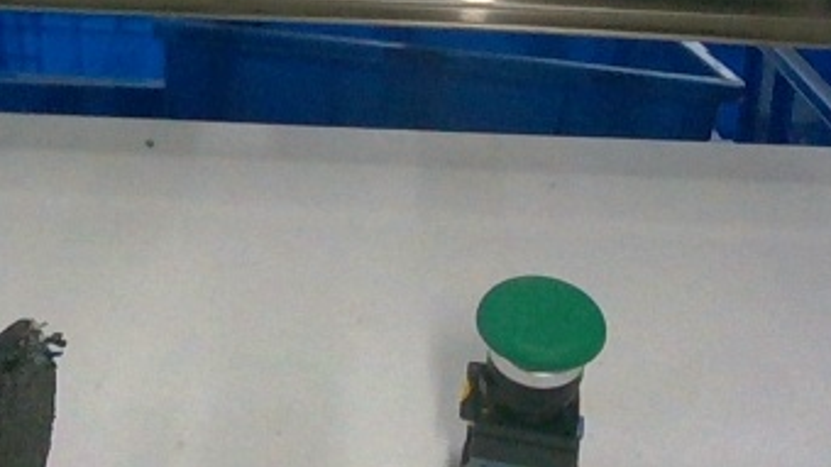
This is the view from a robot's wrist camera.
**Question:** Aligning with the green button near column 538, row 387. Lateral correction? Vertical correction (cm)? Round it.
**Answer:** right: 4, then down: 14

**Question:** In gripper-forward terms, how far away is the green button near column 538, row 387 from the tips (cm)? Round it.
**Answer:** 14

